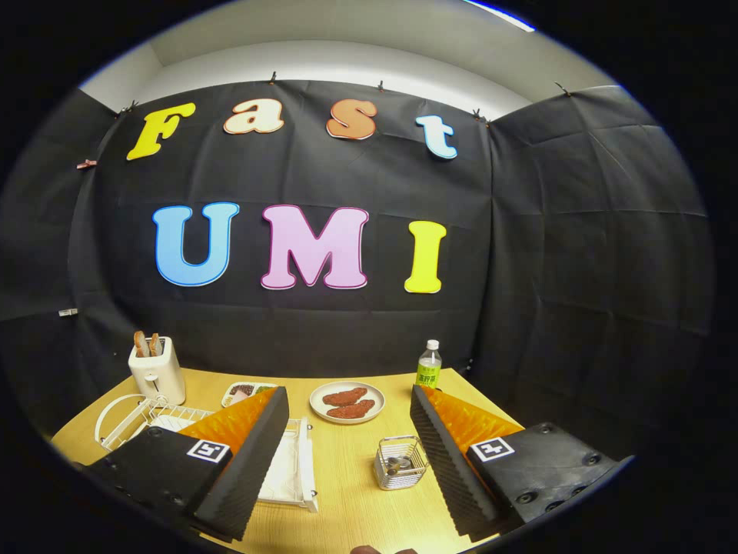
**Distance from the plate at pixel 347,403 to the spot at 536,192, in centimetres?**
My estimate is 110.4 centimetres.

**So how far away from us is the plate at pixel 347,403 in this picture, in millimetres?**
Around 580 millimetres.

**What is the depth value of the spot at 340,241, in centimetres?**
The depth is 79.4 centimetres.

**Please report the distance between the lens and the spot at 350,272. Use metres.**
0.811 metres or so.

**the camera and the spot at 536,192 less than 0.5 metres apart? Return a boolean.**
false

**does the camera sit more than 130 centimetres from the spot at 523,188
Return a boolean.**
false

